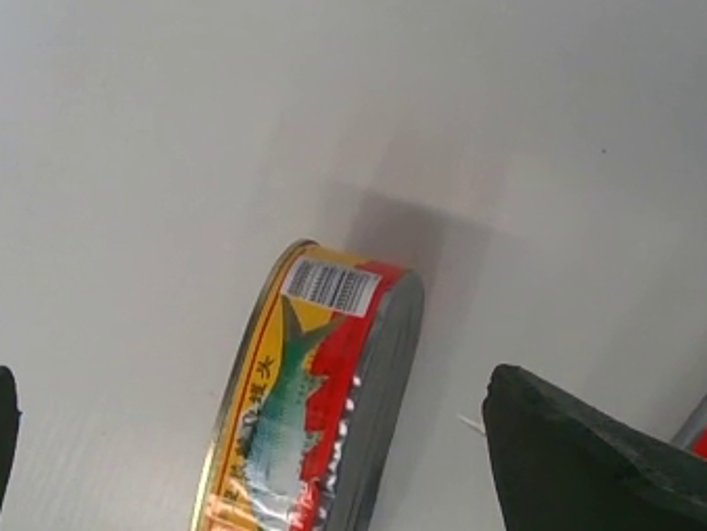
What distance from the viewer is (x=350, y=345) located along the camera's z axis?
27.0 centimetres

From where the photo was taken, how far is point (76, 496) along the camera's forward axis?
0.371 meters

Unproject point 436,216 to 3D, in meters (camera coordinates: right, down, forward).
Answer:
(0.032, -0.019, 0.333)

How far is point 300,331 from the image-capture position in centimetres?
27.6

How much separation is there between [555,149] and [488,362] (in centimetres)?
8.5

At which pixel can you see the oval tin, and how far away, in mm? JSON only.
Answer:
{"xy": [304, 414], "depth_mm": 269}

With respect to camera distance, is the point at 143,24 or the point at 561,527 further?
the point at 143,24

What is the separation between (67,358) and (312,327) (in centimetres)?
16.4

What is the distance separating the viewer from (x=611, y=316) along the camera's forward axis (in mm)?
309

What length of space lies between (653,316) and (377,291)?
0.103 metres

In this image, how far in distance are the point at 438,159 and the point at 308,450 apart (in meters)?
0.132

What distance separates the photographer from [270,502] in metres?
0.270

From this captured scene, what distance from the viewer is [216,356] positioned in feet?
1.170

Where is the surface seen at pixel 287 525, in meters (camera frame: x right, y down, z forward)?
(-0.022, 0.086, 0.268)

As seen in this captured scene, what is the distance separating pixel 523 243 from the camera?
1.056 feet

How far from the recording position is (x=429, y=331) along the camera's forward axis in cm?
33.0

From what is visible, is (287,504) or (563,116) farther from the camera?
(563,116)

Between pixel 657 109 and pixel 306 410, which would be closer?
pixel 306 410
